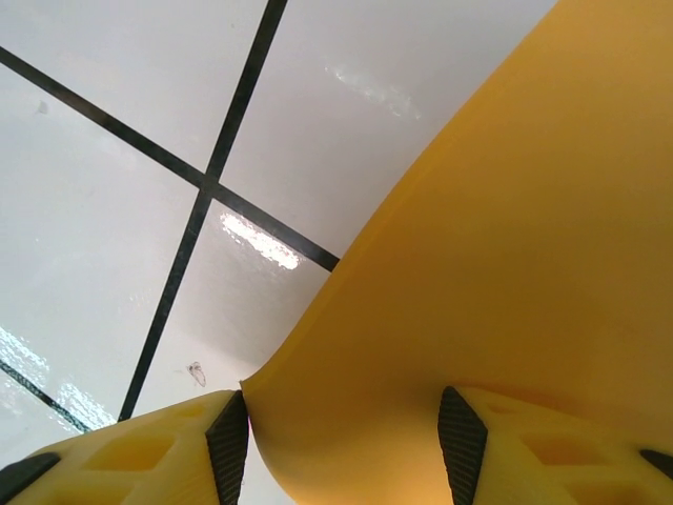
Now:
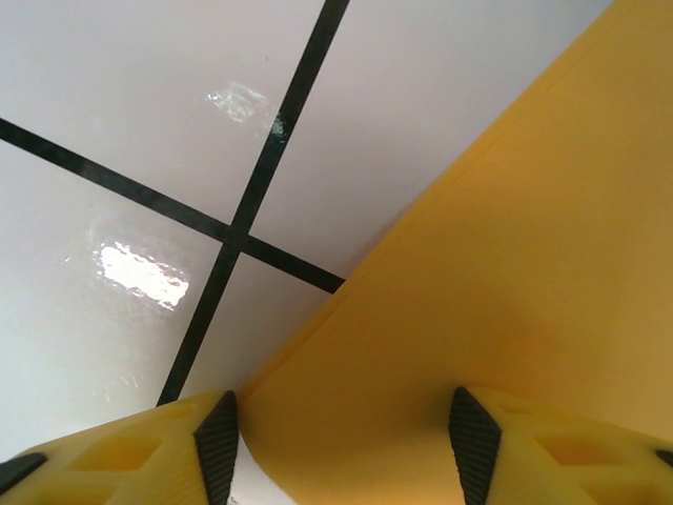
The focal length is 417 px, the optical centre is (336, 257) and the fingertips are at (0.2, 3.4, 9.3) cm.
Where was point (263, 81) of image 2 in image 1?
[228, 46]
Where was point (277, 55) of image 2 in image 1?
[240, 23]
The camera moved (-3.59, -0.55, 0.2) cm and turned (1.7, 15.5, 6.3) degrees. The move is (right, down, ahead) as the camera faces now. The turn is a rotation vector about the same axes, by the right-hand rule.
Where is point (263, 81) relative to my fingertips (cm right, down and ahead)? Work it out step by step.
Same point in image 1: (228, 46)
Lens distortion: small
Without the rotation = (228, 46) rotated by (-1.7, -15.5, -6.3) degrees = (72, 57)
Disparity in x = 72 - 263 = -191 px
Pixels from centre = 72 - 336 = -264 px
Depth = (focal length * move right - pixels from centre * move ahead) / disparity = (417 * (-3.59) - (-264) * 0.2) / (-191) = (-1497.03 - (-52.8)) / (-191) = -1444.23 / (-191) = 7.6 cm
Right of the camera = (x - centre x) * depth / focal length = (263 - 336) * 7.6 / 417 = -1.3 cm
Down from the camera = (y - centre y) * depth / focal length = (81 - 257) * 7.6 / 417 = -3.2 cm
Offset = (right, down, depth) - fingertips = (-1.3, -3.2, 7.6) - (0.2, 3.4, 9.3) = (-1.5, -6.6, -1.7) cm
If I closed now, would that point be between the fingertips? no
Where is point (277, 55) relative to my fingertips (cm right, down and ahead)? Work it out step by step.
Same point in image 1: (240, 23)
Lens distortion: small
Without the rotation = (240, 23) rotated by (-1.7, -15.5, -6.3) degrees = (85, 33)
Disparity in x = 85 - 277 = -192 px
Pixels from centre = 85 - 336 = -251 px
Depth = (focal length * move right - pixels from centre * move ahead) / disparity = (417 * (-3.59) - (-251) * 0.2) / (-192) = (-1497.03 - (-50.2)) / (-192) = -1446.83 / (-192) = 7.5 cm
Right of the camera = (x - centre x) * depth / focal length = (277 - 336) * 7.5 / 417 = -1.1 cm
Down from the camera = (y - centre y) * depth / focal length = (55 - 257) * 7.5 / 417 = -3.6 cm
Offset = (right, down, depth) - fingertips = (-1.1, -3.6, 7.5) - (0.2, 3.4, 9.3) = (-1.3, -7.0, -1.8) cm
If I closed now, would that point be between the fingertips? no
